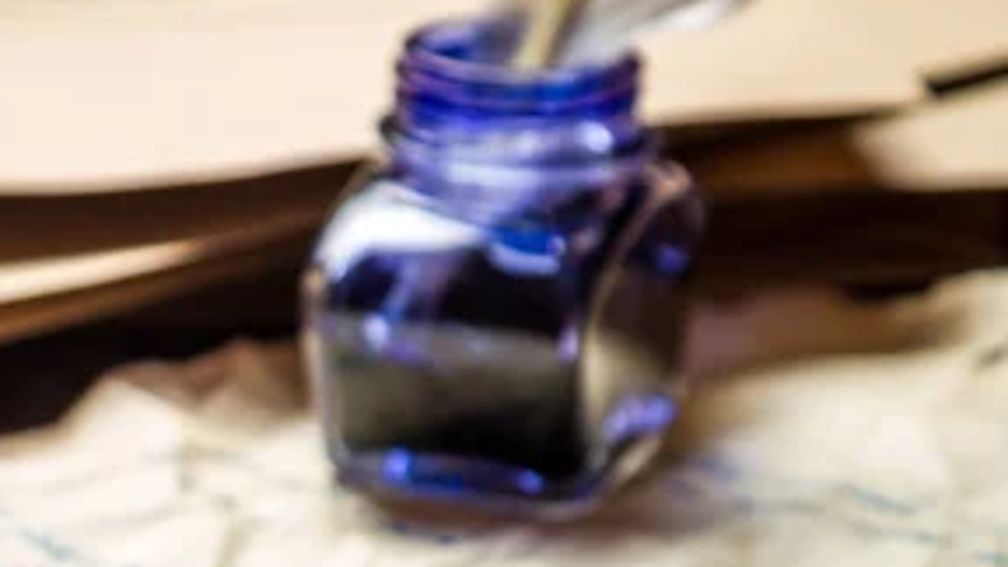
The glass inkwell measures 0.046m across.
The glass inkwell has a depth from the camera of 0.462m.
